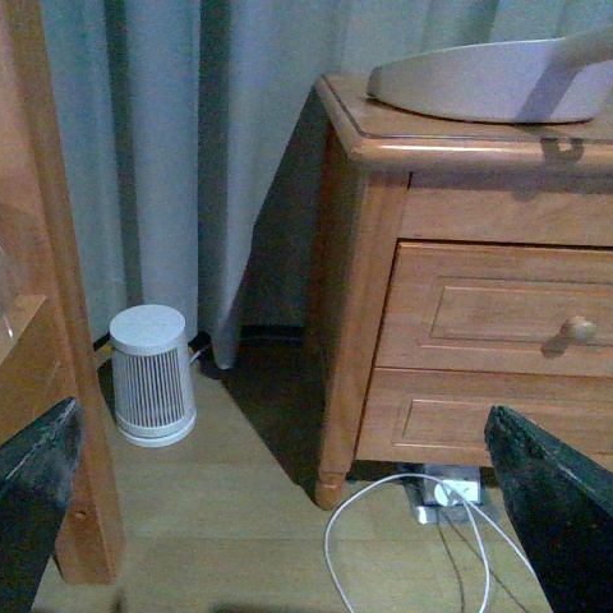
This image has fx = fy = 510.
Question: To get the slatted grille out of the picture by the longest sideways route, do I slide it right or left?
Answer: right

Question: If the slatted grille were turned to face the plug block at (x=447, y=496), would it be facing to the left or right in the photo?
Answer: right

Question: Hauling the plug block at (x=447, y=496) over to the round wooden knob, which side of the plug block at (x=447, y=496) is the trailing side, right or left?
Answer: left

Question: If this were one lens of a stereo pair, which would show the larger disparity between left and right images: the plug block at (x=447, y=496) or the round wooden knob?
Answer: the round wooden knob

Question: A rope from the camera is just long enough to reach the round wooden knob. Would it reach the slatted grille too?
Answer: no

